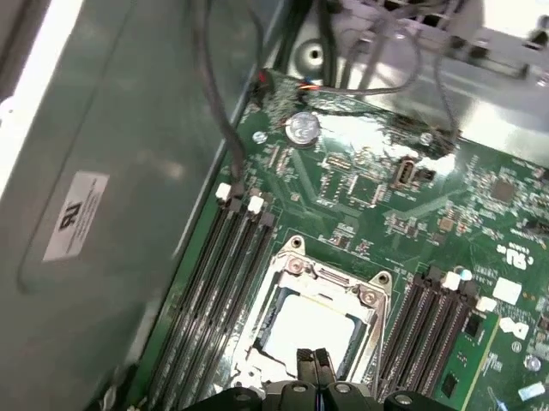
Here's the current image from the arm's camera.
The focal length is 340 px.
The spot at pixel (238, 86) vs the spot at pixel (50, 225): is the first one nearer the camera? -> no
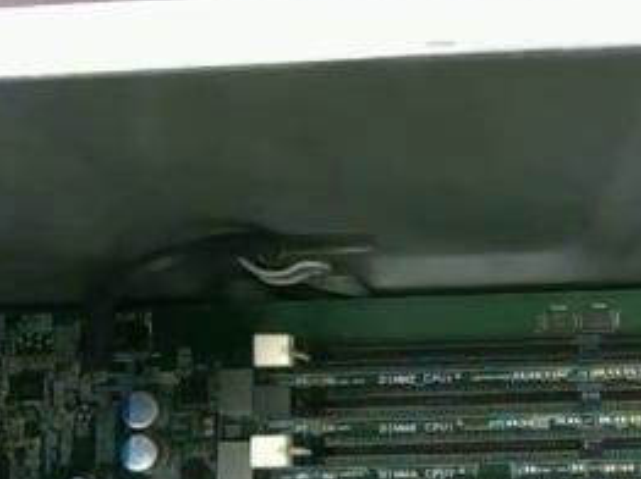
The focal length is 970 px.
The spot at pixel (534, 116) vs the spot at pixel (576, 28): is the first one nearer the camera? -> no
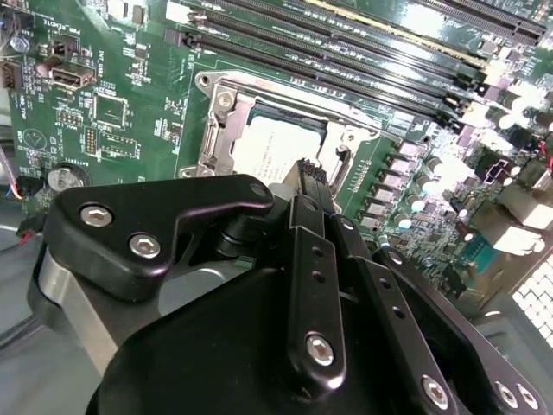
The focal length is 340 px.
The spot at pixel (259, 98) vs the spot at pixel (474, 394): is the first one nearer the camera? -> no
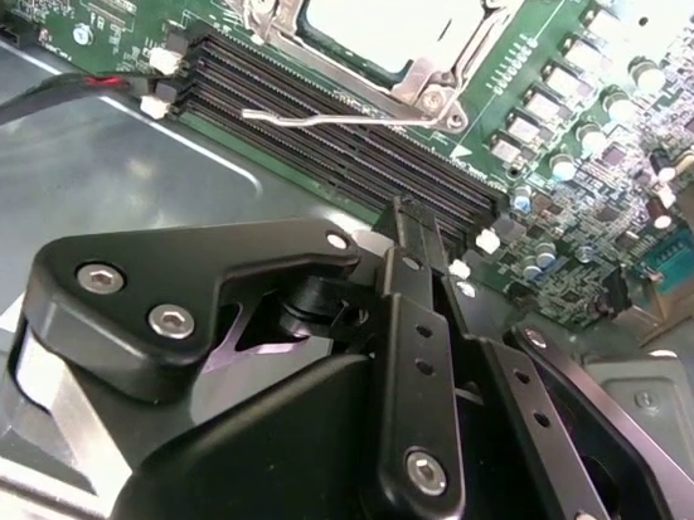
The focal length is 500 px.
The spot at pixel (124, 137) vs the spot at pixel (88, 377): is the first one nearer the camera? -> no
